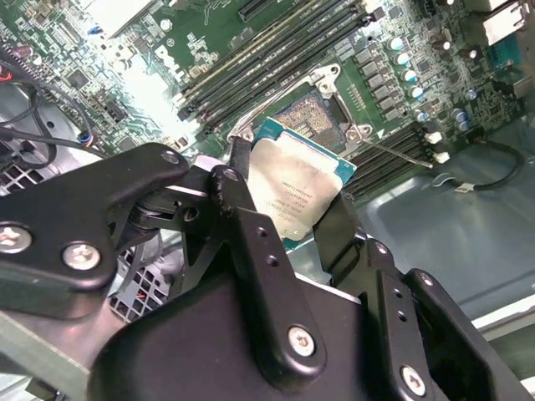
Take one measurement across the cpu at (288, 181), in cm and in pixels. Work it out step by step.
True size ≈ 4.2 cm
Edge pixels: (251, 153), (325, 210)
Apparent size = √((325 - 251)² + (210 - 153)²) = 93 px
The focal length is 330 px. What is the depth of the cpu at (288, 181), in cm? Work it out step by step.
Distance from the camera = focal length × true size / apparent size = 330 × 4.2 / 93 = 14.9 cm
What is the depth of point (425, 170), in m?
0.29
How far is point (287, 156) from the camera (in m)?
0.14
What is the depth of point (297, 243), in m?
0.16
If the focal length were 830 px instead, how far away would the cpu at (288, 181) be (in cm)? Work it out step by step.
Distance from the camera = focal length × true size / apparent size = 830 × 4.2 / 93 = 37.5 cm
